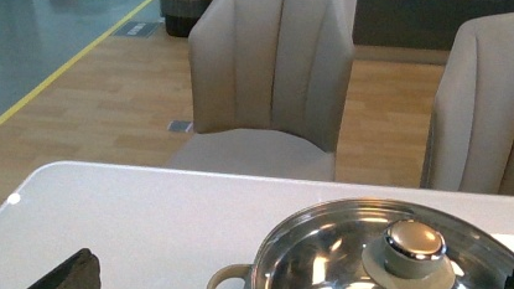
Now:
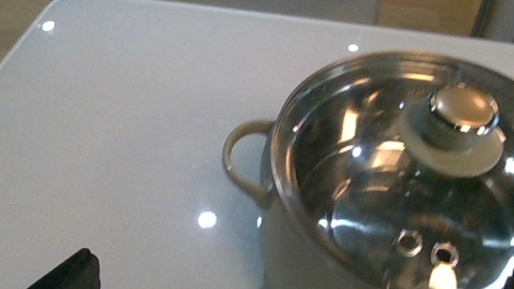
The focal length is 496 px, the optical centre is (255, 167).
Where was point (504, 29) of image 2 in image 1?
[448, 182]
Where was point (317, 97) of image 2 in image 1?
[289, 240]
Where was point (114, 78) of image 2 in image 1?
[93, 238]
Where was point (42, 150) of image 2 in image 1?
out of view
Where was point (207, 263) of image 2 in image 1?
out of view
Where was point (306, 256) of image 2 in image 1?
out of view
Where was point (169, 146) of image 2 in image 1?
out of view
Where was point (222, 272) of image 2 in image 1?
out of view
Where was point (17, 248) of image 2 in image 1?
out of view
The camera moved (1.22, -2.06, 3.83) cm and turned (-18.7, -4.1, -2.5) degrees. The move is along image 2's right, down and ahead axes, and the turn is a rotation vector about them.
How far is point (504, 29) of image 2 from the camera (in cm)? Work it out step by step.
Same point in image 1: (448, 182)
Lens distortion: small
Without the rotation = (448, 182) rotated by (18.7, 4.1, 2.5) degrees = (503, 24)
Parallax in y = 24 - 29 = -5 px, too small to triangulate
Estimated depth ≈ 103.3 cm
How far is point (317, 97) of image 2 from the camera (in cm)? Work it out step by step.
Same point in image 1: (289, 240)
Lens distortion: small
Without the rotation = (289, 240) rotated by (18.7, 4.1, 2.5) degrees = (326, 79)
Parallax in y = 79 - 97 = -18 px
Pixels from centre = 79 - 167 = -88 px
Depth = (focal length · move down - pixels from centre · move ahead) / parallax = (496 · (-2.06) - (-88) · 3.83) / (-18) = (-1021.76 - (-337.04)) / (-18) = -684.72 / (-18) = 38.0 cm
